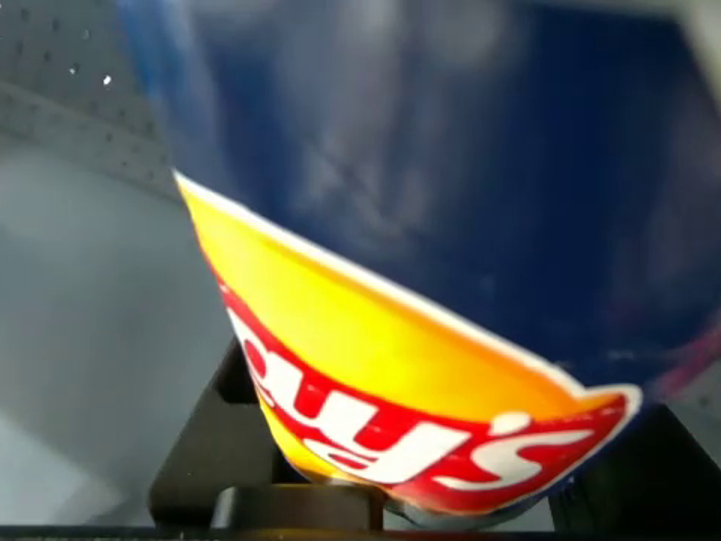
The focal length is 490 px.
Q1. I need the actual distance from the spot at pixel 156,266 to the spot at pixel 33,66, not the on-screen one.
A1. Around 6 inches, point to point.

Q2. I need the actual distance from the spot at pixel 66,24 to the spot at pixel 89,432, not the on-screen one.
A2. Around 9 inches, point to point.

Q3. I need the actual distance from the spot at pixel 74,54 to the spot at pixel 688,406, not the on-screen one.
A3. Around 16 inches, point to point.

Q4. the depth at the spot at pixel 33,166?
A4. I'd say 15 inches.

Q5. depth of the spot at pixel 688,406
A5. 10 inches from the camera.

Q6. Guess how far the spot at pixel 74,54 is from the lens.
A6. 11 inches from the camera.

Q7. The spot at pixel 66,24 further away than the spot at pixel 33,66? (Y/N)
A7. N

